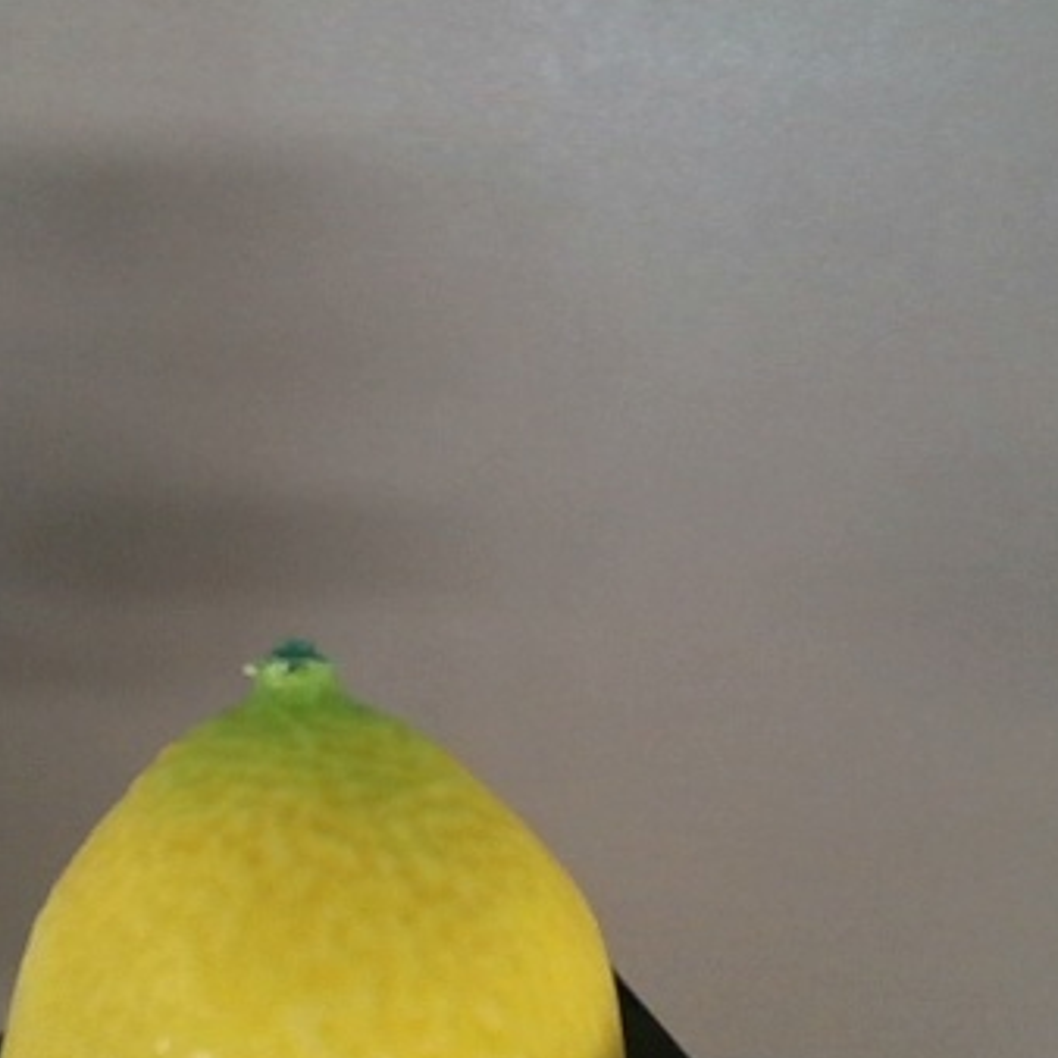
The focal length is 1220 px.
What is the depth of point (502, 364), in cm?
36.2
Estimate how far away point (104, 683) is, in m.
0.39
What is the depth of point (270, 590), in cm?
38.4
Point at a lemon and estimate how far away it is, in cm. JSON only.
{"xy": [314, 1047], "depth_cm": 9.4}
